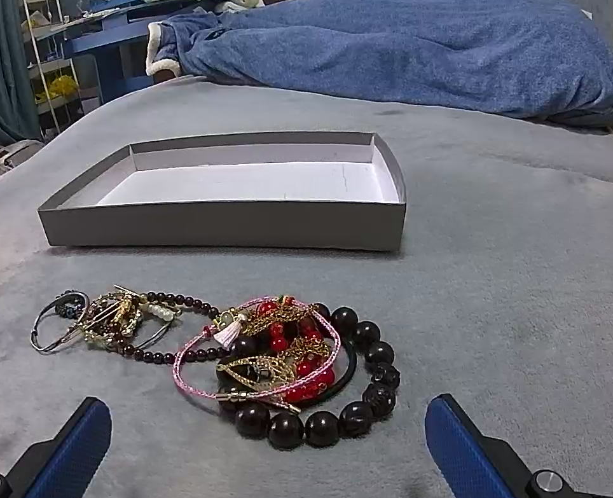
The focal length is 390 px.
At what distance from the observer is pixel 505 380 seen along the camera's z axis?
17.3 centimetres

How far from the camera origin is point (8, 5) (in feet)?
4.346

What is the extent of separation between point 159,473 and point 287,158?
364 millimetres

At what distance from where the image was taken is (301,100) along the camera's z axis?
835mm

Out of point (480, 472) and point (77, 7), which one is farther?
point (77, 7)

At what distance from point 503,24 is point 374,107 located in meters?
0.565

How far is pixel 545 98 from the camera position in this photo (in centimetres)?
78.8

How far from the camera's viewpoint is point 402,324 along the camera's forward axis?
21.2cm

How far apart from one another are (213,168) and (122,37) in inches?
56.53

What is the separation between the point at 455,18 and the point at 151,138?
952mm

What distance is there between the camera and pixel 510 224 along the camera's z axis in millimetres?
323

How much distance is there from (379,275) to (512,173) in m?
0.316

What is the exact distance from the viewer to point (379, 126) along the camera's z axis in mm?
612

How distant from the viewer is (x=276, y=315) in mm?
196

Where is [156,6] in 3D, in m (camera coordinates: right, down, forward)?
(-0.551, -0.979, 1.242)

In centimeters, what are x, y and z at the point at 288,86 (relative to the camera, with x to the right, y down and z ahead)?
(-4.1, -45.4, 102.7)

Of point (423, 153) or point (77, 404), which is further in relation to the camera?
point (423, 153)

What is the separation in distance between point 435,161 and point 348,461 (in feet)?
1.343

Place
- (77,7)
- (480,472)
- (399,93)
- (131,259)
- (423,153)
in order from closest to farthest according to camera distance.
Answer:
(480,472) < (131,259) < (423,153) < (399,93) < (77,7)

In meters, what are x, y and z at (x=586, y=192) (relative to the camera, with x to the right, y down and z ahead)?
(0.371, -0.085, 0.415)

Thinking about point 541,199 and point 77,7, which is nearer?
point 541,199

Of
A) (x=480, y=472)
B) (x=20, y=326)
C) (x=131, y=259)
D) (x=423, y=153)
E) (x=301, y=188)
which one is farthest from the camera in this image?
(x=423, y=153)

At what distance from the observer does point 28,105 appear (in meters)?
1.690
